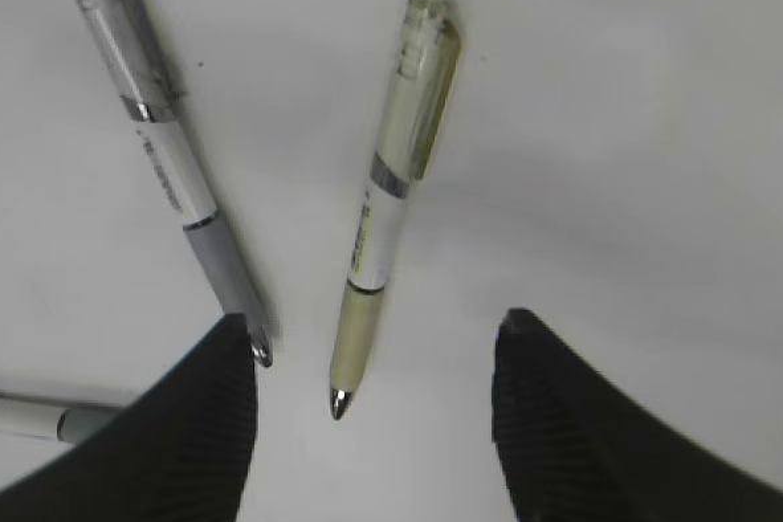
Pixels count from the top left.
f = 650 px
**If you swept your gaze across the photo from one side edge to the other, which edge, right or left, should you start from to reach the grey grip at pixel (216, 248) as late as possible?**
right

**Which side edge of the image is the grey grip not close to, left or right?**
right

